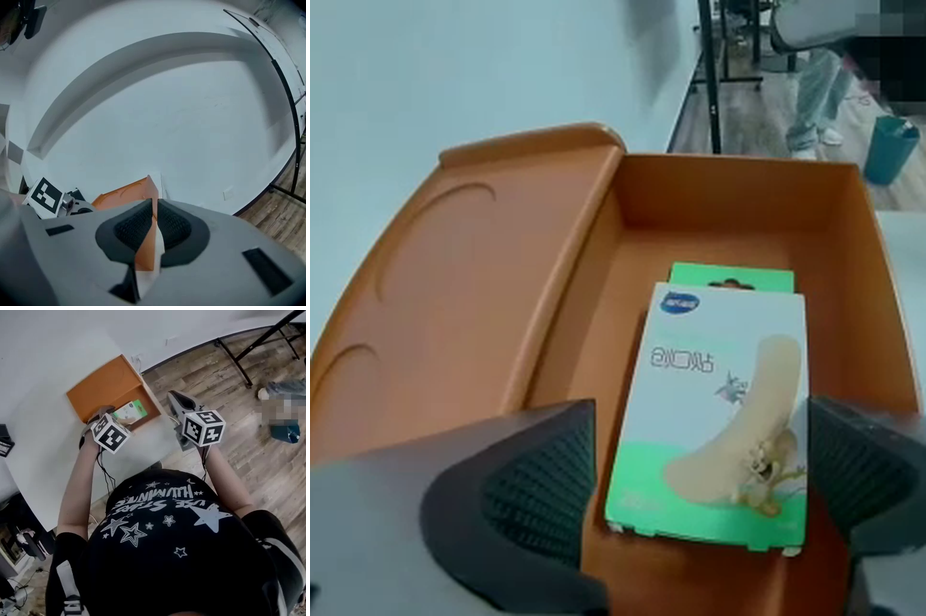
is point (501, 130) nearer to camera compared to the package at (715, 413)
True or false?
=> false
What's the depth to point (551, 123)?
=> about 54.7 centimeters
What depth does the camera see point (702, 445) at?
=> about 10.5 centimeters
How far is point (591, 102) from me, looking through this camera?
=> about 67.7 centimeters
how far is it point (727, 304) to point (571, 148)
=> about 14.3 centimeters
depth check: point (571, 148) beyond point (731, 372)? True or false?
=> true
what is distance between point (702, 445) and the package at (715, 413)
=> about 1.4 centimeters
